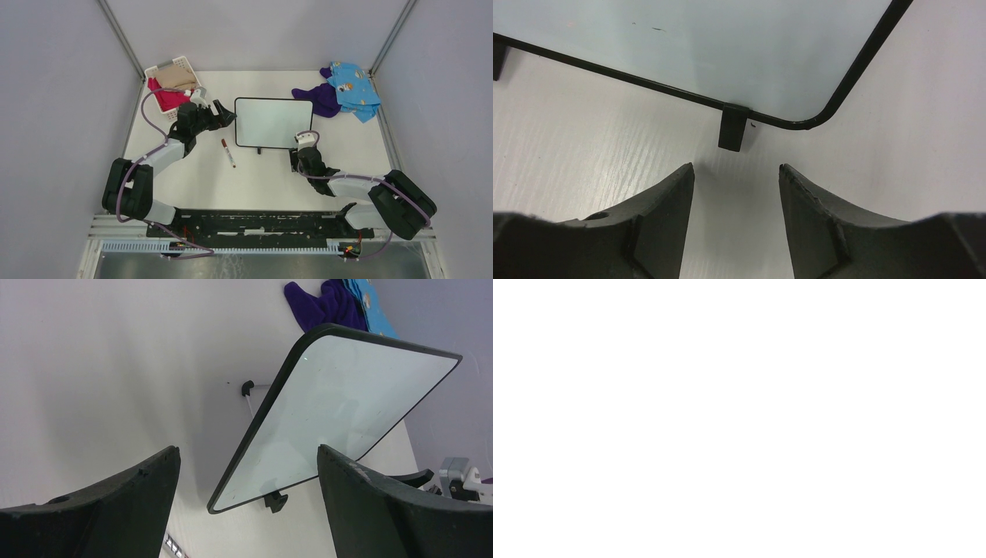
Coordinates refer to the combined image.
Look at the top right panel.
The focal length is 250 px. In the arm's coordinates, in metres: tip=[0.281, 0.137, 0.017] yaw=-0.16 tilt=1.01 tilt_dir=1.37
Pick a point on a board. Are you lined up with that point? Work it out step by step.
Board: pixel (733, 129)
Where the gripper would land, going straight down: (734, 168)
Error right in the picture ≈ -0.001 m
Error up in the picture ≈ 0.021 m
Picture right, in the arm's axes = (cos(yaw), sin(yaw)) = (cos(-0.16), sin(-0.16)) = (0.987, -0.159)
Picture up, in the arm's axes = (-sin(yaw), cos(yaw)) = (0.159, 0.987)
Move = error right × picture right + error up × picture up = -0.001 × (0.987, -0.159) + 0.021 × (0.159, 0.987) = (0.002, 0.021) m
New position = tip + move = (0.281, 0.137) + (0.002, 0.021) = (0.283, 0.158) m
Distance to move = √(0.002² + 0.021²) = 0.021 m
Lined up (within 0.02 m)? 0.021 ≥ 0.02, so no
